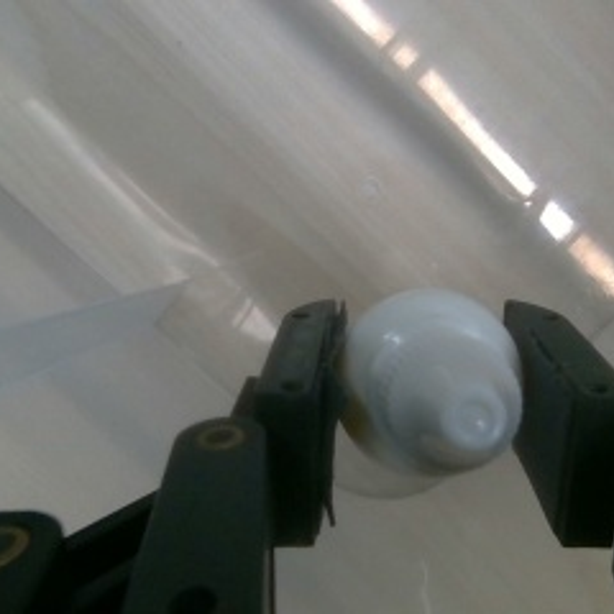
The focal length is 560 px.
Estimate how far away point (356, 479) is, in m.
0.169
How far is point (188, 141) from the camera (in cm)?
15.0
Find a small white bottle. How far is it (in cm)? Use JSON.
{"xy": [431, 356], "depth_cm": 8.0}
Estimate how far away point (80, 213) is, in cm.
15.4
